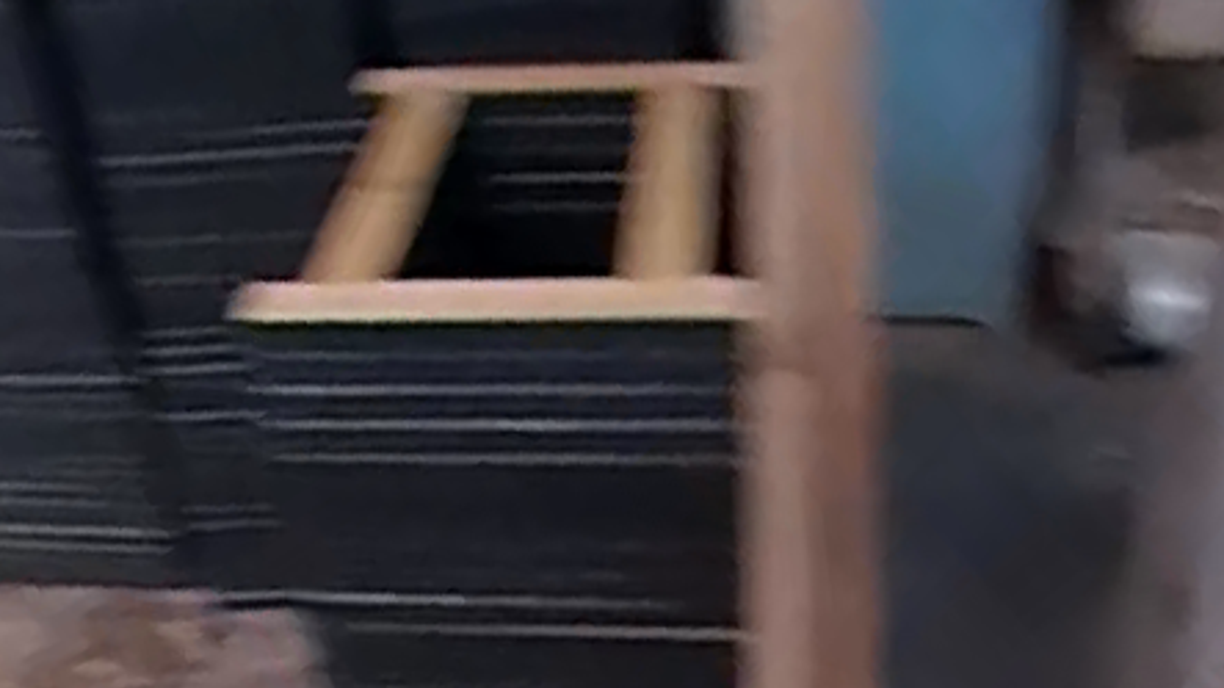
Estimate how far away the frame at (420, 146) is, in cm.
63.9
